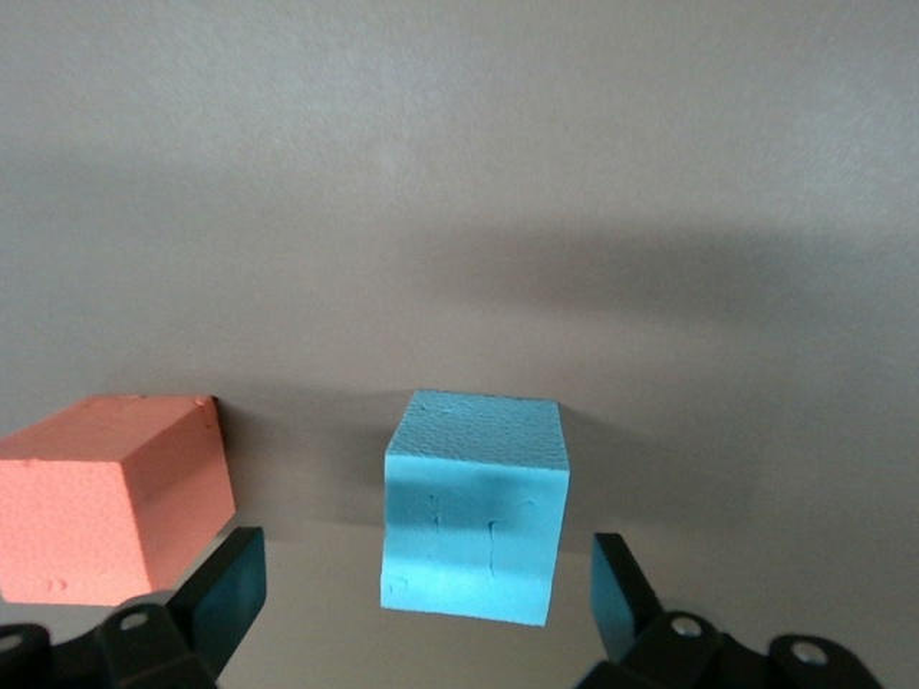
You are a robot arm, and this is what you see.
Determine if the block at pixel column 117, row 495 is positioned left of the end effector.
yep
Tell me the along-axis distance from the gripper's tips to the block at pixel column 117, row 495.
Only counting the approach direction, the block at pixel column 117, row 495 is forward of the fingertip plane by 2.2 cm.
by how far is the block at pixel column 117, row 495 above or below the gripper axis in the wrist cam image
To bring the jaws onto the block at pixel column 117, row 495 vertically in the wrist view, the gripper should travel 1.1 cm up.
